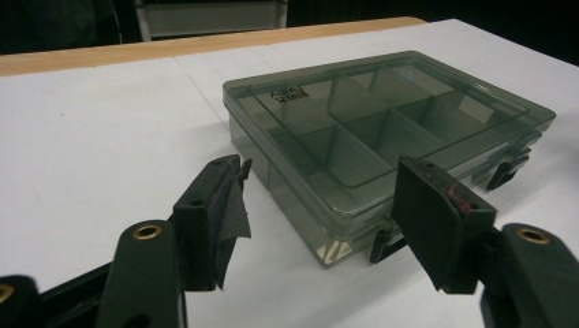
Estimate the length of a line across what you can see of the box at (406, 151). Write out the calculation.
True span ~ 20.2 cm
Edges: (259, 177), (546, 127)
Apparent span = sqrt((546 - 259)**2 + (177 - 127)**2) = 291 px
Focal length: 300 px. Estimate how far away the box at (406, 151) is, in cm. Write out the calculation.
Distance from the camera = focal length * true span / apparent span = 300 * 20.2 / 291 = 20.8 cm
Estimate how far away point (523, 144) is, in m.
0.192
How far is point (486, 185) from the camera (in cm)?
22.0
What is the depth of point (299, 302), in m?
0.144
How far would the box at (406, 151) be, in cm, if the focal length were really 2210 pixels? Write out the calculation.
Distance from the camera = focal length * true span / apparent span = 2210 * 20.2 / 291 = 153.4 cm
